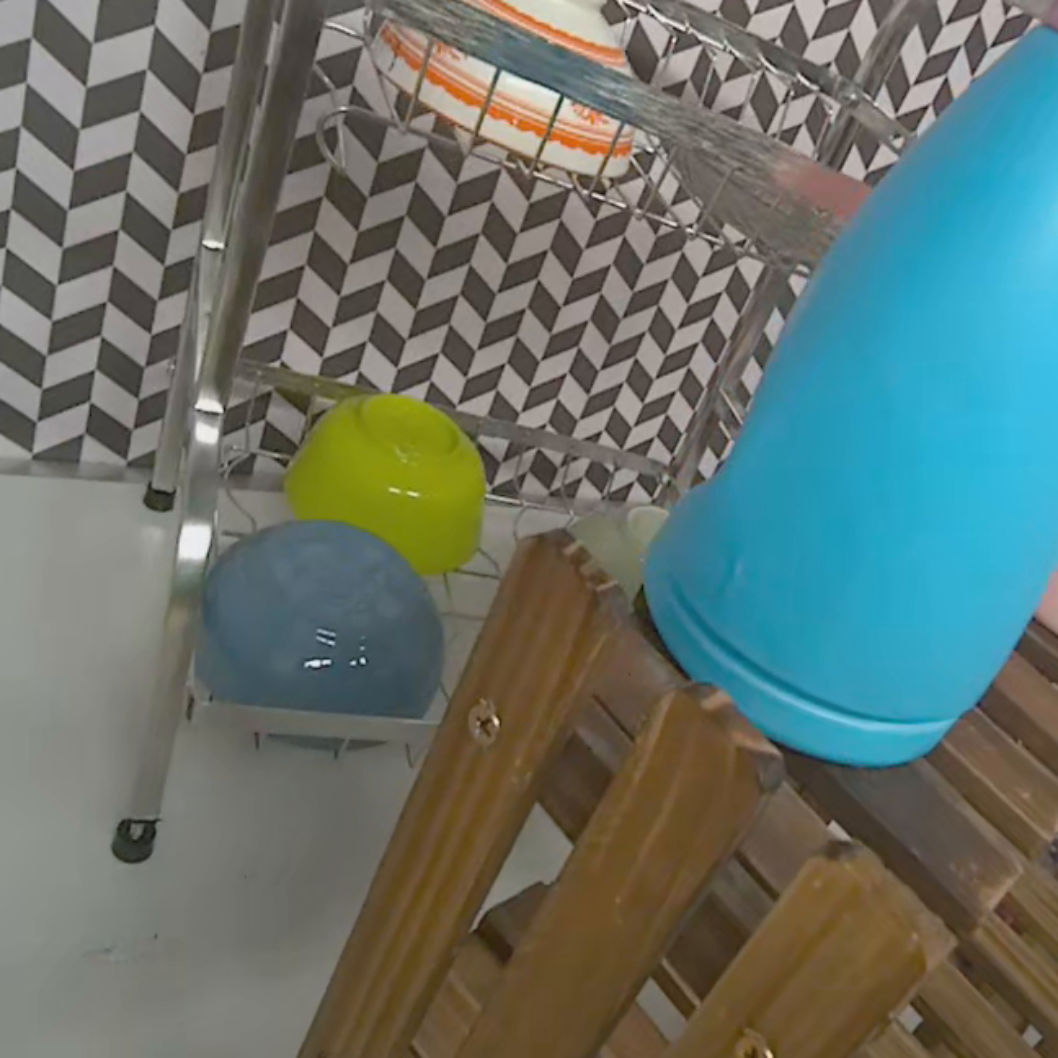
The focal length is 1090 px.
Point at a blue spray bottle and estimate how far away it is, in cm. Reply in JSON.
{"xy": [853, 565], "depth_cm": 21.0}
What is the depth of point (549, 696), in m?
0.21
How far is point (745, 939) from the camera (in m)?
0.20
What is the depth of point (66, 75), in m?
0.51
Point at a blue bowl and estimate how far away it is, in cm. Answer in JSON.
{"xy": [320, 634], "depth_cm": 46.9}
